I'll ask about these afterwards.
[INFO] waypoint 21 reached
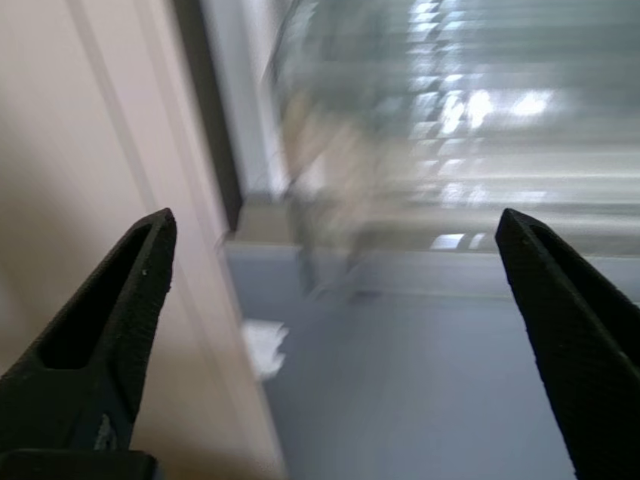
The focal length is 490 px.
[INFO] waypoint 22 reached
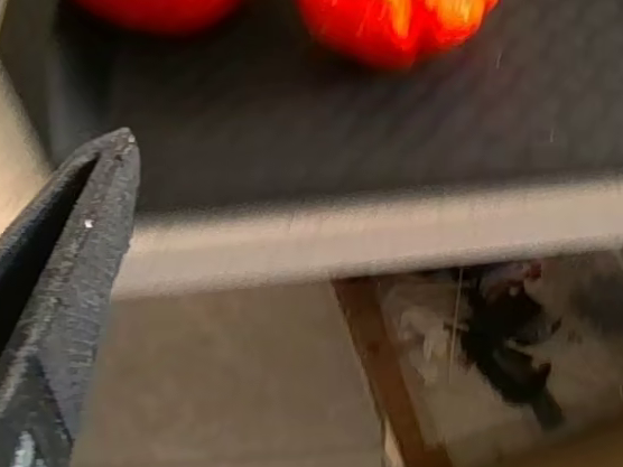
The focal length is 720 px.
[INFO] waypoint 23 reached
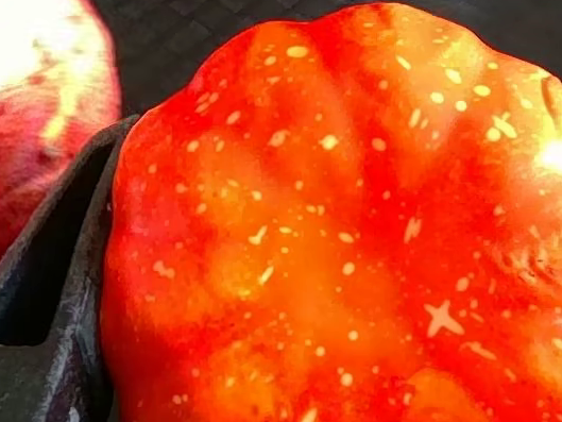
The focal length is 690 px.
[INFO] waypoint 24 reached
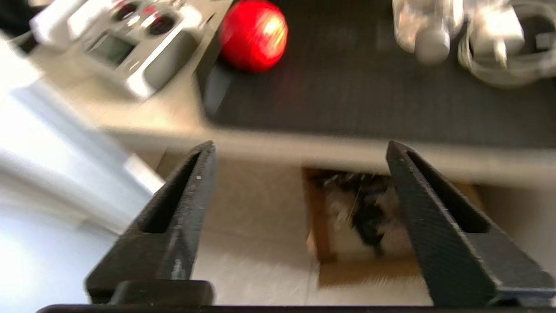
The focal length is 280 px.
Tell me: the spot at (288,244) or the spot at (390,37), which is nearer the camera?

the spot at (390,37)

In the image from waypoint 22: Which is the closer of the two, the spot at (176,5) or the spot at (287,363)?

the spot at (176,5)

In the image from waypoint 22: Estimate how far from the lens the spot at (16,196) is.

about 31.0 centimeters

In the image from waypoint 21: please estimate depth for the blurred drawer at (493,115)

about 37.1 centimeters

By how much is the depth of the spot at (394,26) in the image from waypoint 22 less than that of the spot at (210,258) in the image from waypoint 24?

90.1 centimeters

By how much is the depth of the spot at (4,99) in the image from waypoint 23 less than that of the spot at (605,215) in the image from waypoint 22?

12.8 centimeters

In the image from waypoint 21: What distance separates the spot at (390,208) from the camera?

about 42.1 centimeters

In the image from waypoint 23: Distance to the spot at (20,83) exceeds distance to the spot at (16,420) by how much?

about 6.4 centimeters

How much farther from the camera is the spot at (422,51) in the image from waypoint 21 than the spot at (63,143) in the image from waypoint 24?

9.2 centimeters

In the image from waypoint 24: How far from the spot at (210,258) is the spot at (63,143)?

about 98.0 centimeters

